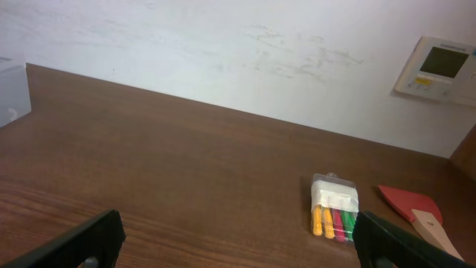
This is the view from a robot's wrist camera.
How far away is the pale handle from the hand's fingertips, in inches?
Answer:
16.0in.
